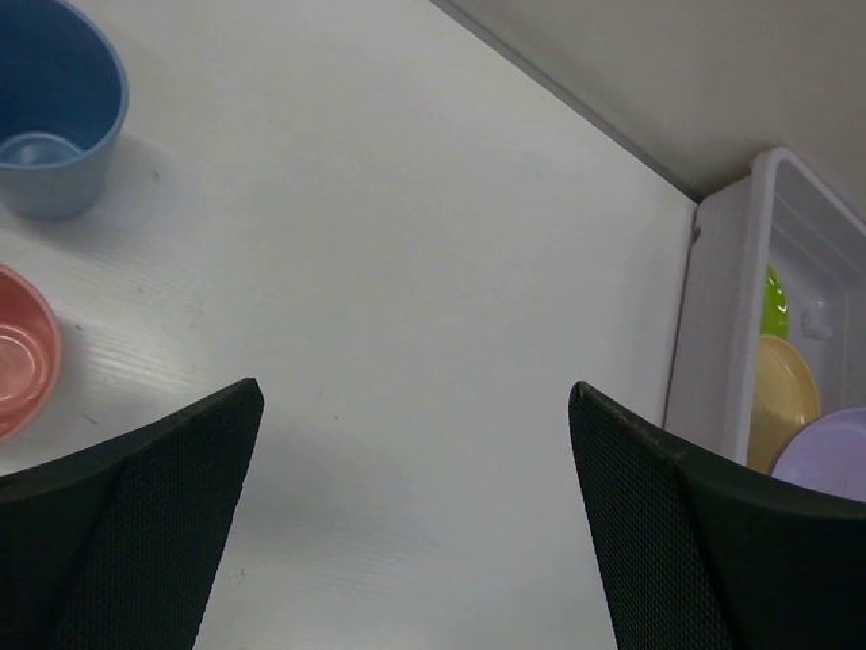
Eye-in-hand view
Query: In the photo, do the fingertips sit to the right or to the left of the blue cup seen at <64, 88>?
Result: right
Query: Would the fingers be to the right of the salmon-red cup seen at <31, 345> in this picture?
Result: yep
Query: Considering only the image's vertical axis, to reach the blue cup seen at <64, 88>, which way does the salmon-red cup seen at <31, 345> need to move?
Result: up
